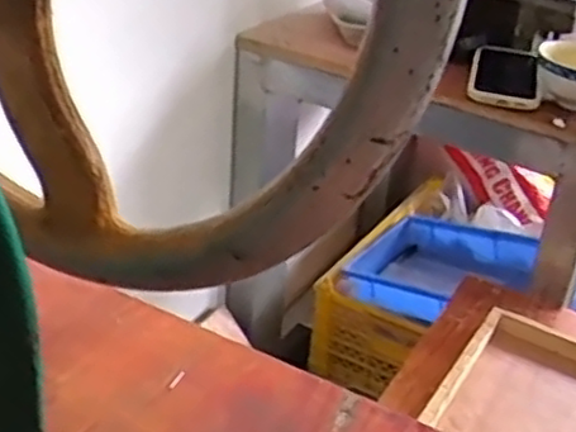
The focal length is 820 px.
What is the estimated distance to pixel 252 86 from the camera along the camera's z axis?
111.9 centimetres

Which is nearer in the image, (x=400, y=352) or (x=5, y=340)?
(x=5, y=340)

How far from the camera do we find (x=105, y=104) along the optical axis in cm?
118.2

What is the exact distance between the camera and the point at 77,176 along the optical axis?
39.2 cm

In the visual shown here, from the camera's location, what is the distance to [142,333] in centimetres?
56.4

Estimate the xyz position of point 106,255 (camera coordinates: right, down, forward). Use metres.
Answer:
(-0.087, 0.019, 0.400)

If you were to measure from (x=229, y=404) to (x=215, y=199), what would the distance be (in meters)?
0.77

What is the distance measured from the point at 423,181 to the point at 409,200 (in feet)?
0.15

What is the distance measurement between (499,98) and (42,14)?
65.0cm

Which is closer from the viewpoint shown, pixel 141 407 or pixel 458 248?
pixel 141 407

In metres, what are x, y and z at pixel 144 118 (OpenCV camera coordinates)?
(-0.207, -0.142, 1.192)

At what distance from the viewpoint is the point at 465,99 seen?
0.94 metres

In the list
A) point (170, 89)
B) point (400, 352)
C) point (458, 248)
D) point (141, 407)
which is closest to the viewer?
point (141, 407)

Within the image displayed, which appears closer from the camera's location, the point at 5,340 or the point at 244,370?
the point at 5,340

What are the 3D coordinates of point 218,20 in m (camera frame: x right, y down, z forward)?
(-0.092, -0.258, 1.076)

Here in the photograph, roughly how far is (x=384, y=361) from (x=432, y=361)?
0.45 metres

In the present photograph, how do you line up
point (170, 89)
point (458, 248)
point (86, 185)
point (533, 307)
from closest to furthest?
point (86, 185)
point (533, 307)
point (170, 89)
point (458, 248)

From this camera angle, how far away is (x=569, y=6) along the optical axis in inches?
39.29

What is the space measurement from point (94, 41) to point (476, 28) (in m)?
0.51

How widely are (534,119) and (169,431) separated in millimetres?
590

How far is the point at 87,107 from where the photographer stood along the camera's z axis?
46.40 inches

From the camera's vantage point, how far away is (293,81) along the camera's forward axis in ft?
3.52

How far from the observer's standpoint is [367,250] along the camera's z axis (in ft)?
4.83
